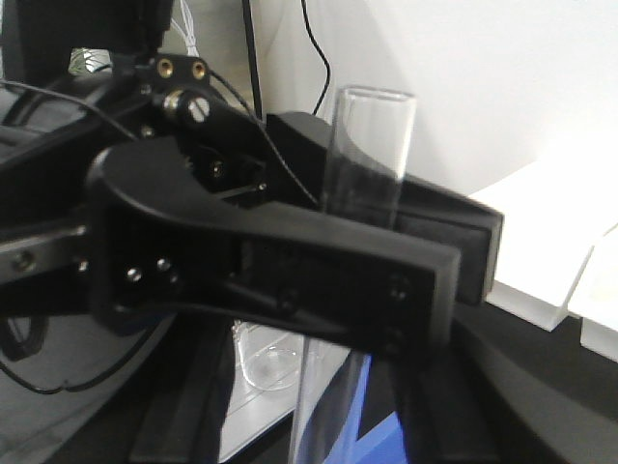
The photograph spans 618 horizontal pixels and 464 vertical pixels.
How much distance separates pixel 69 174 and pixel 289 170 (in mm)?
67

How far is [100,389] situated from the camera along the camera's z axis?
1.722ft

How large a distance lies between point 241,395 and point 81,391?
18.0cm

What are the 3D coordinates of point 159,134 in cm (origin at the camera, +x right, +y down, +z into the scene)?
(-4.5, -2.5, 14.6)

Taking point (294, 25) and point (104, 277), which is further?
point (294, 25)

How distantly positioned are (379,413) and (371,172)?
16.58 inches

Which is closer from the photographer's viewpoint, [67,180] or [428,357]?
[428,357]

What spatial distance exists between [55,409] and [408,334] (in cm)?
54.0

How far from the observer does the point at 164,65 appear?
14.7 cm

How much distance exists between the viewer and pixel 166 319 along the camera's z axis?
0.10 m

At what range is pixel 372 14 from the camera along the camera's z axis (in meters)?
0.87

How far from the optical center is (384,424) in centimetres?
37.0

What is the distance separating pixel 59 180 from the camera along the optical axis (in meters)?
0.13

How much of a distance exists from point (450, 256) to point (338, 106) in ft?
0.16

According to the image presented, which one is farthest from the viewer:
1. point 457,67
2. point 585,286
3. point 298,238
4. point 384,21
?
point 384,21

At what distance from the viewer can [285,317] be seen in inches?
3.26

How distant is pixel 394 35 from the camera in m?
0.85

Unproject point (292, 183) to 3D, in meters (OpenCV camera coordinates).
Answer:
(-0.006, -0.012, 0.164)

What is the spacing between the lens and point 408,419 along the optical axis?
91 mm

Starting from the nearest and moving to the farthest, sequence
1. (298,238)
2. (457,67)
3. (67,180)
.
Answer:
1. (298,238)
2. (67,180)
3. (457,67)

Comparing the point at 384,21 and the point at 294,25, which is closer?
the point at 384,21

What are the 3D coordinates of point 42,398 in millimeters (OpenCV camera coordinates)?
(-282, 194, 515)

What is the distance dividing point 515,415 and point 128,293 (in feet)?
0.23
